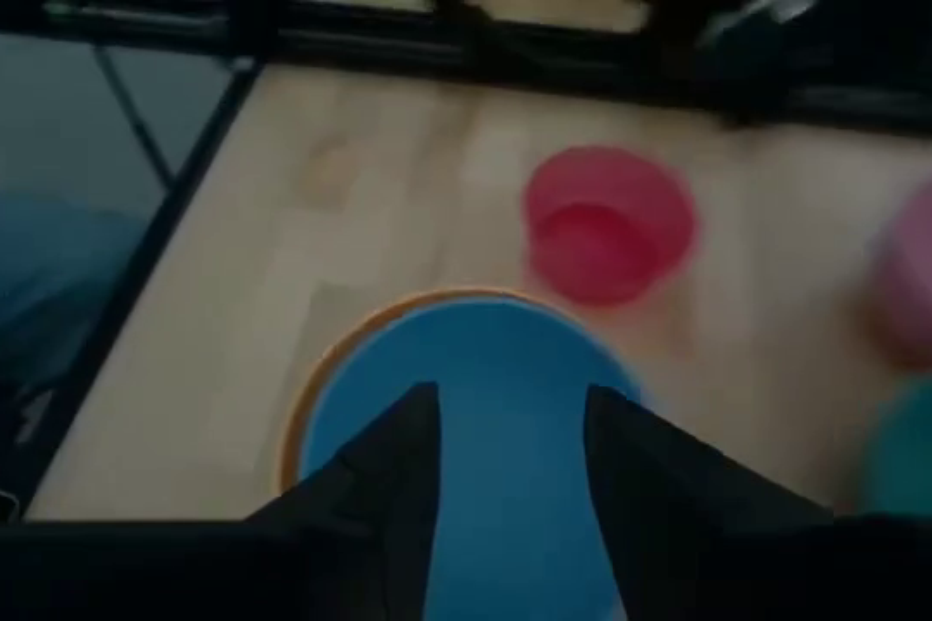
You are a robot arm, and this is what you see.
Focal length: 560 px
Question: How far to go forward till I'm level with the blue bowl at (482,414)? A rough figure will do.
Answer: 15cm

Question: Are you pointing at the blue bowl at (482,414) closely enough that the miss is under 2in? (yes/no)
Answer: no

